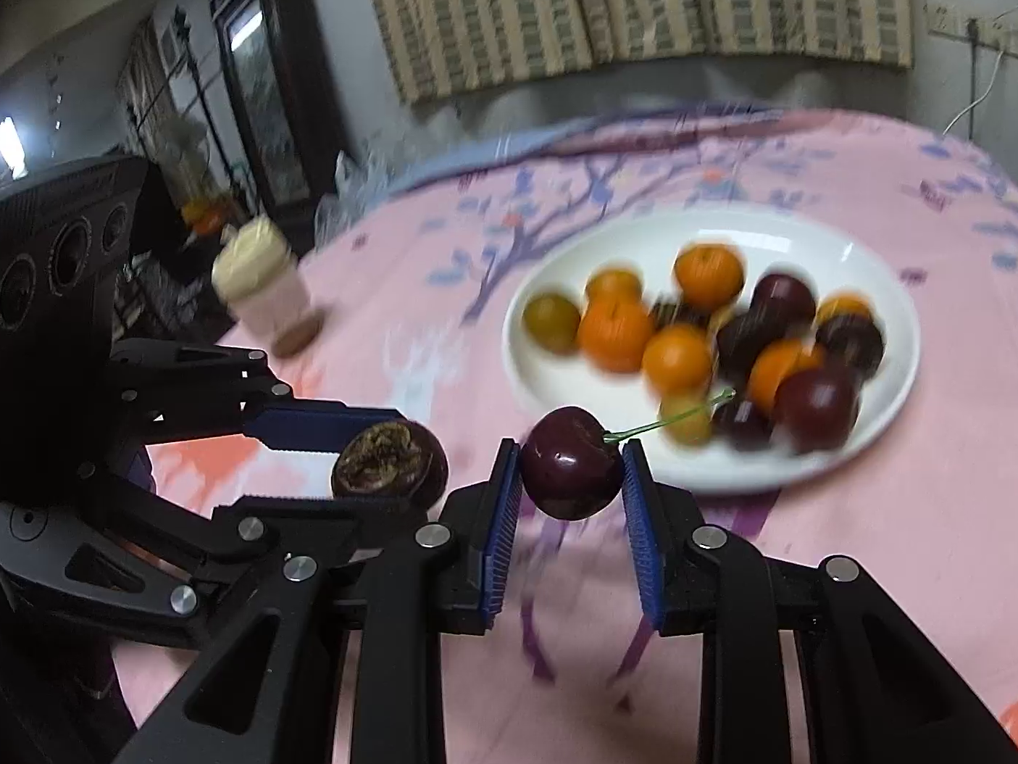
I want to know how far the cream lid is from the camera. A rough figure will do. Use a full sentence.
The range from the camera to the cream lid is 32 cm.

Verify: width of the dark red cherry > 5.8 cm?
no

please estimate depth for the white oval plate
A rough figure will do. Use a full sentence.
The white oval plate appears at a camera distance of 16 cm.

